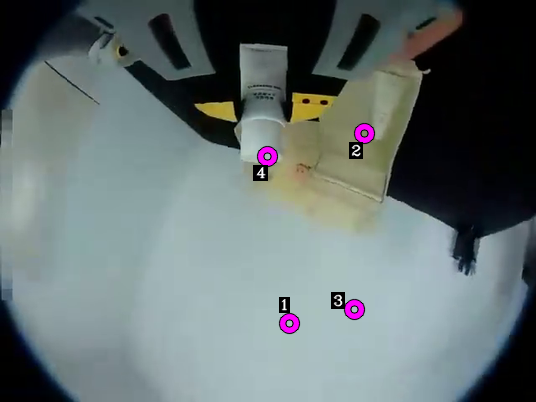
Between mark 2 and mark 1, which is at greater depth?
mark 1
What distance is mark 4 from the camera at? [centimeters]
11.3 centimetres
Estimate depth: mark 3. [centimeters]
37.1 centimetres
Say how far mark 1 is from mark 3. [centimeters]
18.4 centimetres
